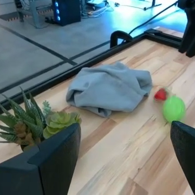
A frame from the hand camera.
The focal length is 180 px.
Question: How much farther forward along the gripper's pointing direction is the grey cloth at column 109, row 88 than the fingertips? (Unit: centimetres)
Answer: Around 30.8 centimetres forward.

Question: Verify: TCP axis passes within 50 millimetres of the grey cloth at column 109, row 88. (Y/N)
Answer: N.

